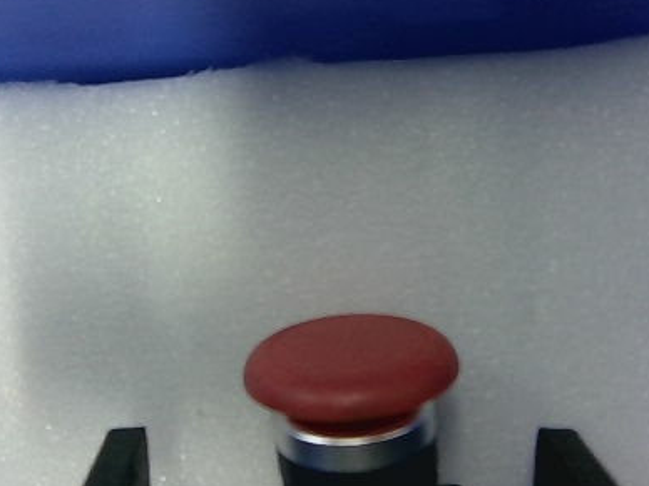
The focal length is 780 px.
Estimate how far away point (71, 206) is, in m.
0.16
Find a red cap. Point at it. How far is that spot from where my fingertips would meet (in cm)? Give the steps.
Where the fingertips would meet: pixel (350, 456), depth ≈ 16.0 cm
Red cap: pixel (343, 374), depth ≈ 12.9 cm
Ahead = object depth − fingertip depth = 12.9 − 16.0 = -3.1 cm
Right of the fingertips ≈ -0.4 cm
Down from the fingertips ≈ -2.5 cm
Straight-line distance = √(ahead² + right² + down²) = √((-3.1)² + (-0.4)² + (-2.5)²) = 4.0 cm
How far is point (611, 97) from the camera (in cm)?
15.5
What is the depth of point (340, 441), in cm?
12.9
